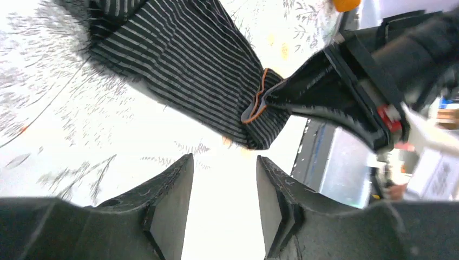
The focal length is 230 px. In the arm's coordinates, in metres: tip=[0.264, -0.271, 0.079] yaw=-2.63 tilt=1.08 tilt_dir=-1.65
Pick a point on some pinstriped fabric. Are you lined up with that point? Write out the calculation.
Pinstriped fabric: pixel (179, 45)
Where the gripper would land, going straight down: (171, 151)
Error right in the image ≈ 0.004 m
Error up in the image ≈ 0.087 m
Image right, in the arm's axes = (cos(yaw), sin(yaw)) = (cos(-2.63), sin(-2.63)) = (-0.872, -0.490)
Image up, in the arm's axes = (-sin(yaw), cos(yaw)) = (0.490, -0.872)
Move = error right × image right + error up × image up = 0.004 × (-0.872, -0.490) + 0.087 × (0.490, -0.872) = (0.039, -0.078) m
Goal = tip + move = (0.264, -0.271) + (0.039, -0.078) = (0.303, -0.349) m
Distance to move = √(0.039² + (-0.078)²) = 0.087 m
Lined up (within 0.02 m)? 0.087 ≥ 0.02, so no
